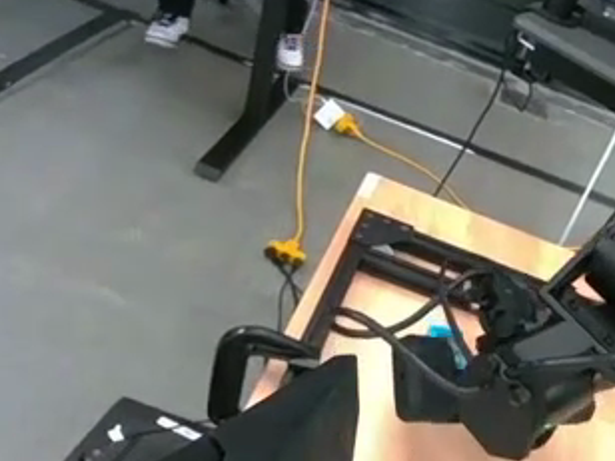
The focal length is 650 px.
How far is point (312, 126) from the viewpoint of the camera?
244.6 centimetres

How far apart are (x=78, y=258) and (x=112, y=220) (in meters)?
0.168

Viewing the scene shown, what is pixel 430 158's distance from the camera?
2.463 m

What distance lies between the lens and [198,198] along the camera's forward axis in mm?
2024

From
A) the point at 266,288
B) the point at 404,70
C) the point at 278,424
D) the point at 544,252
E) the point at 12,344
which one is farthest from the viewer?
the point at 404,70

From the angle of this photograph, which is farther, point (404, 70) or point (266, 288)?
point (404, 70)

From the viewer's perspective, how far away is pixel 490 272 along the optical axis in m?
0.499

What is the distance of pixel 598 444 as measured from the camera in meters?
0.549

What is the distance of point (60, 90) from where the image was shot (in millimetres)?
2296

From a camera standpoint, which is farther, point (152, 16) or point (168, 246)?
point (152, 16)

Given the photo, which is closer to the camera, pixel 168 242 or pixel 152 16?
pixel 168 242

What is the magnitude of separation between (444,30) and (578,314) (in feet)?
10.256

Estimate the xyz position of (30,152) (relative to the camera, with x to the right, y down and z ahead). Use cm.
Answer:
(-76.6, -21.6, 203.6)

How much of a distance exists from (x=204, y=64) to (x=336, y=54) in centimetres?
62.0

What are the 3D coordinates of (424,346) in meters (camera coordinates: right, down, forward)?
(0.086, 0.086, 0.468)

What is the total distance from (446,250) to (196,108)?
1819mm

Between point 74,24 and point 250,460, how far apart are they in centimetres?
280.5

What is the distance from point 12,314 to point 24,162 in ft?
1.840

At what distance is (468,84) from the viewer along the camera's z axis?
9.975 ft

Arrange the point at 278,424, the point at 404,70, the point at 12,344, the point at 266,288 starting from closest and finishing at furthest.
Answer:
1. the point at 278,424
2. the point at 12,344
3. the point at 266,288
4. the point at 404,70

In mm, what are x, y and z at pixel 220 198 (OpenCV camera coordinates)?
(-249, -93, 2045)

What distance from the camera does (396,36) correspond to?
10.627 feet

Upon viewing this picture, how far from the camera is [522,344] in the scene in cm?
37.0
